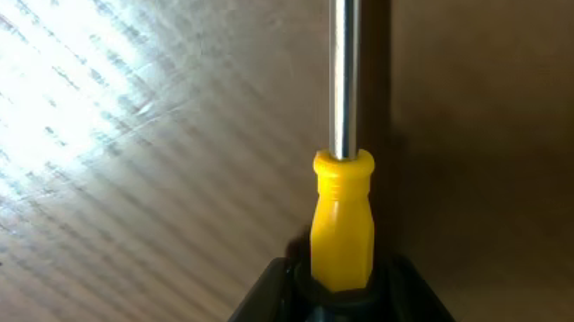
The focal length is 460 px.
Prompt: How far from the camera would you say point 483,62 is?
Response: Around 3.0 in

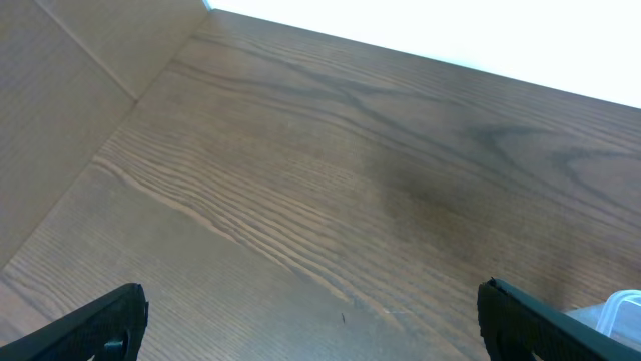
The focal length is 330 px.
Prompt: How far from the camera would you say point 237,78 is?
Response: Around 20.6 in

